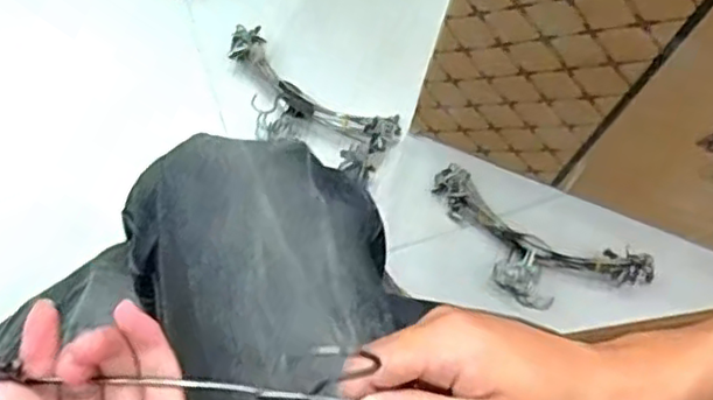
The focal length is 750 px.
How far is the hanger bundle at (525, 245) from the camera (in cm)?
102.5
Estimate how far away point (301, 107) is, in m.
1.082
